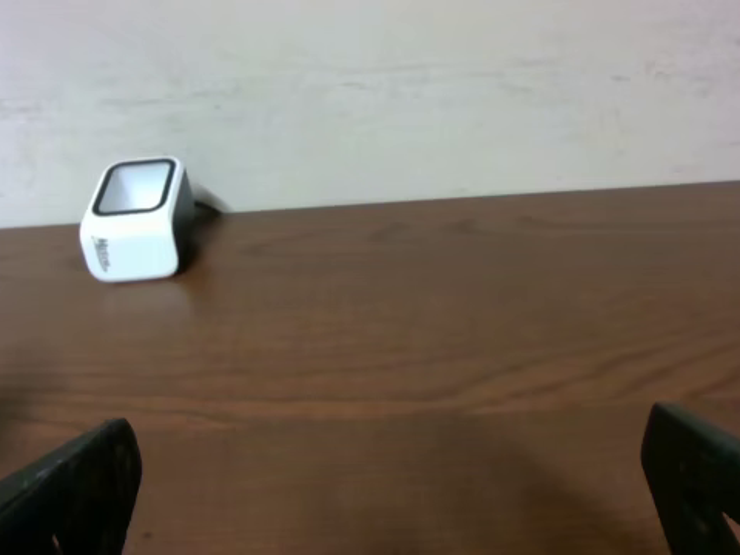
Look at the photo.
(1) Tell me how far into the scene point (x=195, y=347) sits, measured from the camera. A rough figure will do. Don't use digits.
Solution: thirty-nine centimetres
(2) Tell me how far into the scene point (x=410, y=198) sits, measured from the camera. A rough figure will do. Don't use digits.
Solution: sixty centimetres
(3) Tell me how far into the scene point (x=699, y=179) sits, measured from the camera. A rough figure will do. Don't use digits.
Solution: fifty-nine centimetres
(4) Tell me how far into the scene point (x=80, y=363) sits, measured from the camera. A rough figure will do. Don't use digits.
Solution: thirty-nine centimetres
